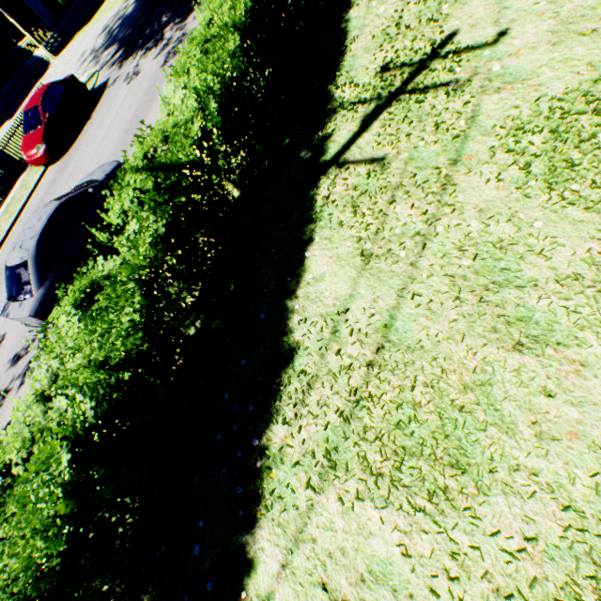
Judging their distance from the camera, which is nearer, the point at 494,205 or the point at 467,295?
the point at 467,295

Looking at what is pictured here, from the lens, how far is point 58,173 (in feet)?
43.5

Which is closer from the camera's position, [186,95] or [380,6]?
[186,95]

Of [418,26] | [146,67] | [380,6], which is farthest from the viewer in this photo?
[146,67]

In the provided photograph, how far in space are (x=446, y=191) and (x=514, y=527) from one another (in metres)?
3.96

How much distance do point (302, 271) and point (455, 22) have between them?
5.54m

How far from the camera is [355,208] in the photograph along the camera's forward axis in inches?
191

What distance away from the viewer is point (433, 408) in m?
3.34

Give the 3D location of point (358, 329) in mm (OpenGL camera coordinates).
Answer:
(776, -385, -4035)

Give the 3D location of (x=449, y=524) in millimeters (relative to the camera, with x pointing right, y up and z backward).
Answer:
(1440, -2168, -2908)

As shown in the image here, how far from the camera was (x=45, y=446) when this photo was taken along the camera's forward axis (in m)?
2.89

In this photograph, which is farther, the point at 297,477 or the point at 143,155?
the point at 143,155

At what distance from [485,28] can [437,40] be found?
79cm

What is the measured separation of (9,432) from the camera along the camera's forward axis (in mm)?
3346

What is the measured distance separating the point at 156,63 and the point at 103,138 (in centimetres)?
414

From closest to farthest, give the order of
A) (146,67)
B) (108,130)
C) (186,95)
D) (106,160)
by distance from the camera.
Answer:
(186,95) < (106,160) < (108,130) < (146,67)

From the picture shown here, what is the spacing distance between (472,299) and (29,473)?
17.1ft

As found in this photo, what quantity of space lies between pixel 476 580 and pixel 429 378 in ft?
5.85

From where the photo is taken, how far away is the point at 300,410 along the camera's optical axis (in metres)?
4.02

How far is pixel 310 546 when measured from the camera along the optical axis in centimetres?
336

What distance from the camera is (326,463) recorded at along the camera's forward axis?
3.62m

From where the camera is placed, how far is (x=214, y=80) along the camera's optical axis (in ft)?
16.6

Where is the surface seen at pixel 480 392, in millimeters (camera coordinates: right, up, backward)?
(1919, -977, -3207)
